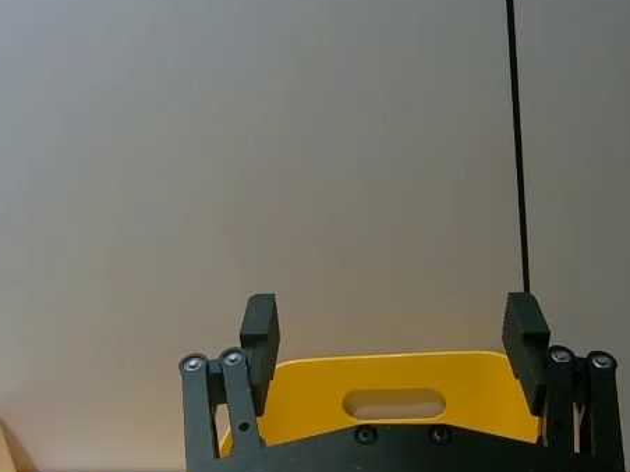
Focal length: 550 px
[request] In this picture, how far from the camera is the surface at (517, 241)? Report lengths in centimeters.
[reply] Roughly 35.3 cm from the viewpoint.
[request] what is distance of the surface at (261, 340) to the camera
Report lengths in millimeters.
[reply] The camera is 158 mm from the surface at (261, 340).
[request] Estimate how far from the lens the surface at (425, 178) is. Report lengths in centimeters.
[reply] Roughly 34.9 cm from the viewpoint.
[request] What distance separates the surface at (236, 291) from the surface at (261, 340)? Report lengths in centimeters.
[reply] Roughly 26.5 cm.
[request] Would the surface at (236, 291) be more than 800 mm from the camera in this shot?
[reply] no
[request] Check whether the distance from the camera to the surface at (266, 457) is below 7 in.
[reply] yes
